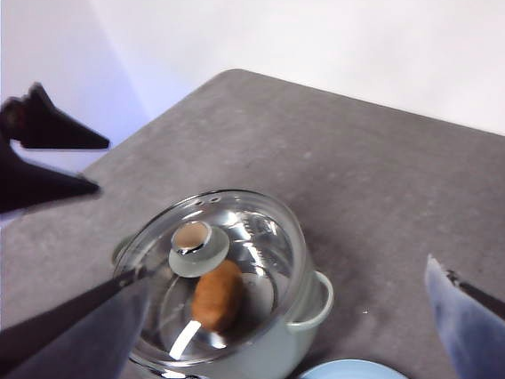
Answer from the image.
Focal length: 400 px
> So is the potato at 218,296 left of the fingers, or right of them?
That's left.
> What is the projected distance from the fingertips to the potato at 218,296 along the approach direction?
Estimated 0.289 m.
